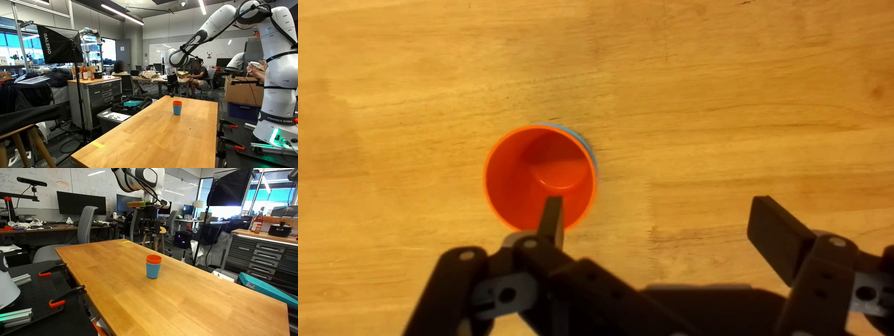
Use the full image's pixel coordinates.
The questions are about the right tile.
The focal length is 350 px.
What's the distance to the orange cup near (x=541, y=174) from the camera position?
0.328 m.

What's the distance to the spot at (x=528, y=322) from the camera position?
0.113 m.

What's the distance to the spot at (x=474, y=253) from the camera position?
0.107 m.

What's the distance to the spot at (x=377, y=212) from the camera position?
0.359 m.

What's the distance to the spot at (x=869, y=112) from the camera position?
0.305 m.

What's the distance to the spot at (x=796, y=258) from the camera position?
0.126 m.

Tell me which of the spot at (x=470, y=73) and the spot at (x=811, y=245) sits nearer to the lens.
The spot at (x=811, y=245).

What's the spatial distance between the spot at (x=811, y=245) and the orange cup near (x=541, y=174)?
0.243 m.

